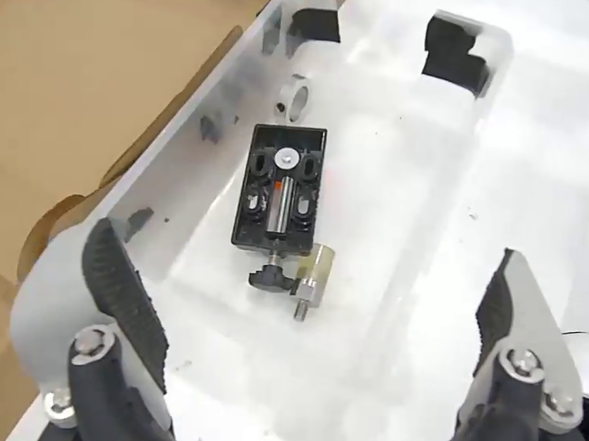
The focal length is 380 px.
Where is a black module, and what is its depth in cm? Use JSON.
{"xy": [277, 210], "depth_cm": 29.2}
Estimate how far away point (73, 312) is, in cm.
7.9
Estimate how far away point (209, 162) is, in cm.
32.3
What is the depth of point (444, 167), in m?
0.35
